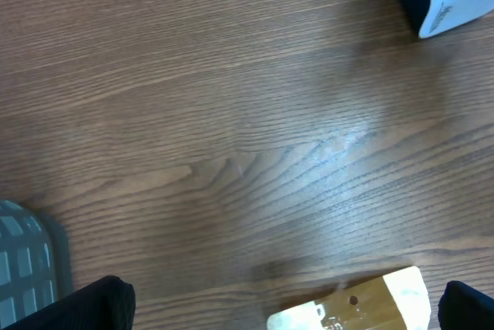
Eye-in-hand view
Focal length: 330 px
### How big a vertical shift, in the gripper's frame, aims the gripper at the packet at (x=363, y=324), in centimeters?
15.5 down

### Is the packet at (x=363, y=324) leftwards compared to the claw?
no

### left or right of the gripper, the grey basket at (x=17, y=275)?
left

